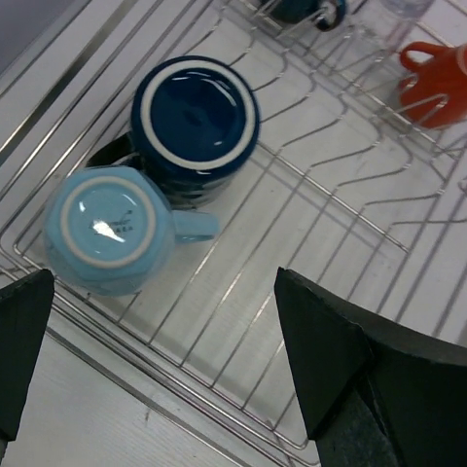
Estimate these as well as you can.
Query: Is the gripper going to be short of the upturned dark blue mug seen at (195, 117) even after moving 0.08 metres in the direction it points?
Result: Yes.
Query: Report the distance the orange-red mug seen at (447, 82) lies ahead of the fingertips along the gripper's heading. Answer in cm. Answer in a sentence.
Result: Projected onto the approach axis, the distance from the fingertips to the orange-red mug seen at (447, 82) comes to 22.2 centimetres.
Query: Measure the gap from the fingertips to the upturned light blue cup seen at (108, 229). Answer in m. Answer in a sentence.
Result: The upturned light blue cup seen at (108, 229) lies roughly 0.058 metres from the fingertips.
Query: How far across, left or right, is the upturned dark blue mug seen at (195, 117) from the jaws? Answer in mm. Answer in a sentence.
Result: The lateral offset of the upturned dark blue mug seen at (195, 117) from the gripper fingertips is 18 millimetres to the right.
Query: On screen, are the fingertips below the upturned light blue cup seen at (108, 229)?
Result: Yes.
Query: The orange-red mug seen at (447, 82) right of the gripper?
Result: Yes.
